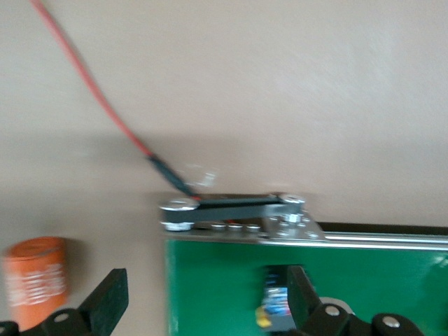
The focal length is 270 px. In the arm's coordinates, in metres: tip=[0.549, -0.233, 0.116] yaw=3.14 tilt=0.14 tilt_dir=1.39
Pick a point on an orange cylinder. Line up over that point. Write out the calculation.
Orange cylinder: pixel (35, 267)
Where the gripper would land: (215, 231)
Offset right in the image ≈ -0.179 m
Offset up in the image ≈ -0.049 m
Image right, in the arm's axes = (cos(yaw), sin(yaw)) = (cos(3.14), sin(3.14)) = (-1.000, 0.002)
Image up, in the arm's axes = (-sin(yaw), cos(yaw)) = (-0.002, -1.000)
Move = offset right · image right + offset up · image up = -0.179 · (-1.000, 0.002) + (-0.049) · (-0.002, -1.000) = (0.179, 0.049) m
New position = tip + move = (0.549, -0.233) + (0.179, 0.049) = (0.728, -0.184) m
Distance to move = √(0.179² + 0.049²) = 0.186 m
Lined up before the move (within 0.02 m)? 0.186 ≥ 0.02, so no
